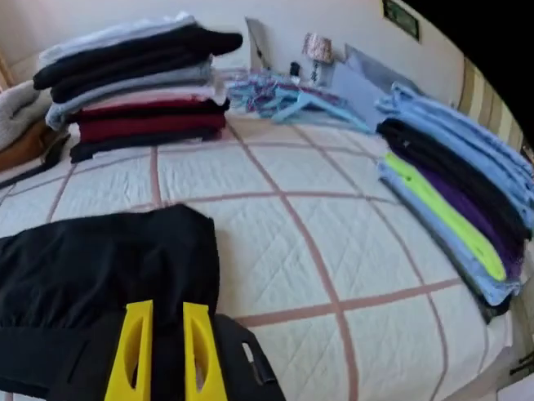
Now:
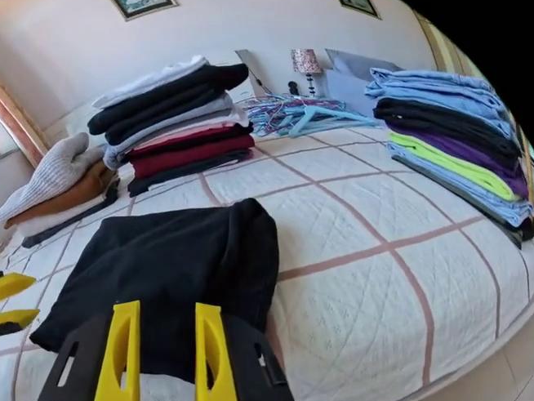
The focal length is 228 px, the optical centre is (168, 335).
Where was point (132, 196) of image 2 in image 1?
[73, 163]
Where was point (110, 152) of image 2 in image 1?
[54, 111]
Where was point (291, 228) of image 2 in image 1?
[234, 257]
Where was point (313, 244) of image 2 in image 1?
[251, 287]
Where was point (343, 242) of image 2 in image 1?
[286, 290]
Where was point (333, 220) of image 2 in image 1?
[285, 256]
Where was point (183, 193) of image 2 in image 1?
[127, 172]
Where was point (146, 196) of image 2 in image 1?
[88, 166]
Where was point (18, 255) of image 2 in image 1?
out of view
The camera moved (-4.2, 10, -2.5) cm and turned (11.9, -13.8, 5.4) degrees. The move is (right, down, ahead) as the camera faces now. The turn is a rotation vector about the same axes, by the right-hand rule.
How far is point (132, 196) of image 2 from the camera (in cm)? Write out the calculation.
Same point in image 1: (73, 163)
Lens distortion: too large to triangulate
Depth by eye ≈ 57.4 cm
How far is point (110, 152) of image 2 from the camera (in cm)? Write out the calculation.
Same point in image 1: (54, 111)
Lens distortion: too large to triangulate
Depth by eye ≈ 46.0 cm
